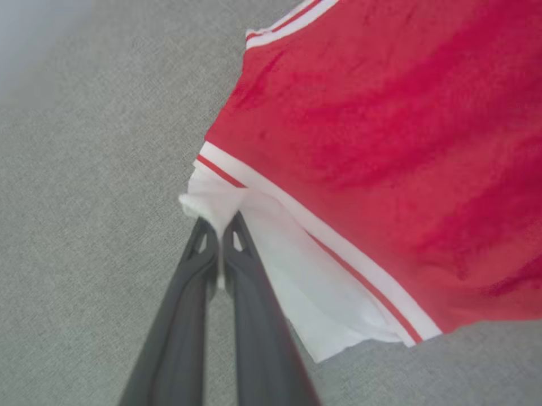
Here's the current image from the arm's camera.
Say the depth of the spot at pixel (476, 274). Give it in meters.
0.161 meters.

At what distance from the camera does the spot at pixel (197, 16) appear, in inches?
The depth is 7.4 inches.

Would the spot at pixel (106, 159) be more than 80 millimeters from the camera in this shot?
yes

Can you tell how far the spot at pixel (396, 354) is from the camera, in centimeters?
Roughly 16.1 centimeters from the viewpoint.

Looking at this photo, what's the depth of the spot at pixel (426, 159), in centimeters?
16.9 centimeters or so.

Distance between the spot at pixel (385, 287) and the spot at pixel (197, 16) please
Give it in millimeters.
Best guess: 218 millimeters.

